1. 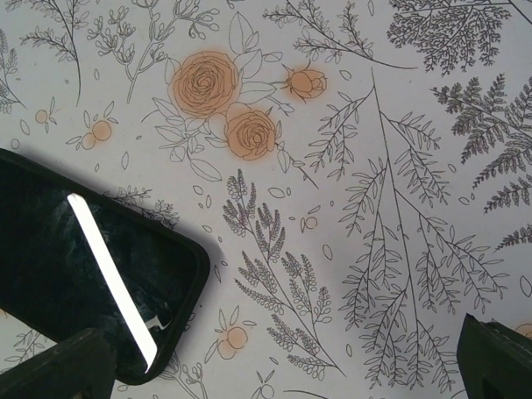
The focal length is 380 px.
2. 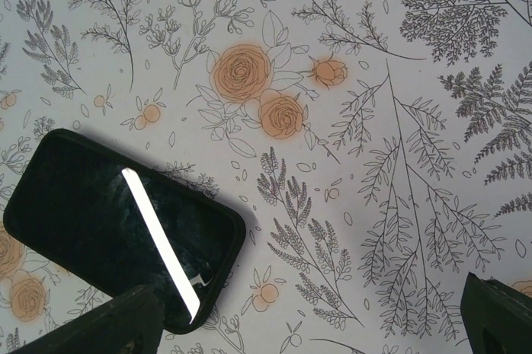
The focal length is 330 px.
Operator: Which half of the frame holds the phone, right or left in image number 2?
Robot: left
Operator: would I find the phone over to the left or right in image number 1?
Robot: left
